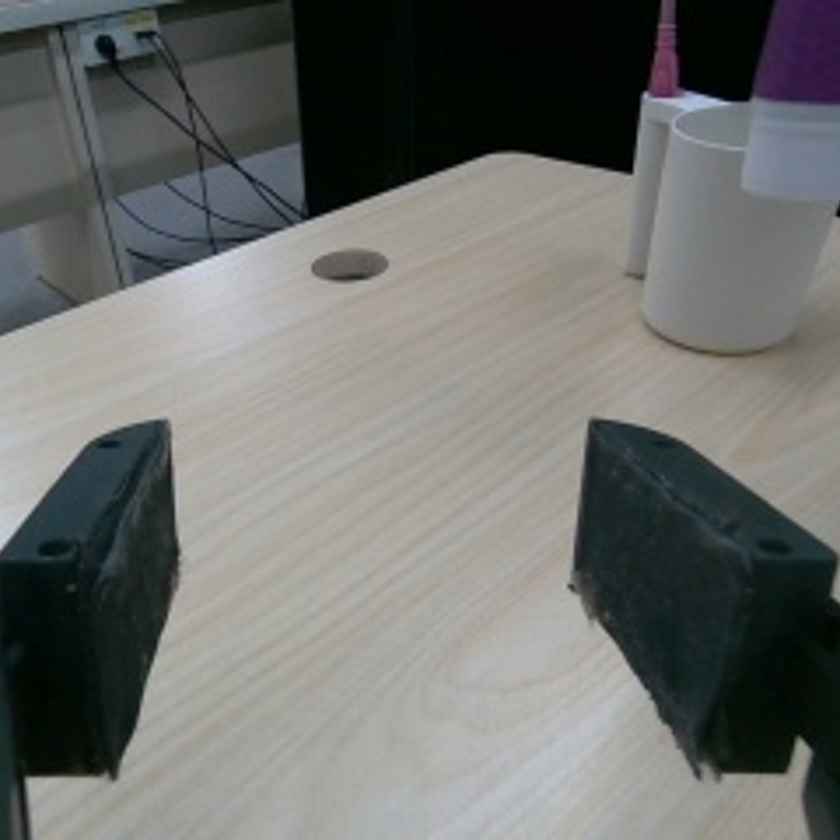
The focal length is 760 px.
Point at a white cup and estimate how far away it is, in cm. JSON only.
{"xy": [736, 239], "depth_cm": 32.5}
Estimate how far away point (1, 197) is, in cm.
146.9
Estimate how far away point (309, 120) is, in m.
1.44
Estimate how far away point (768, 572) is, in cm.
6.8
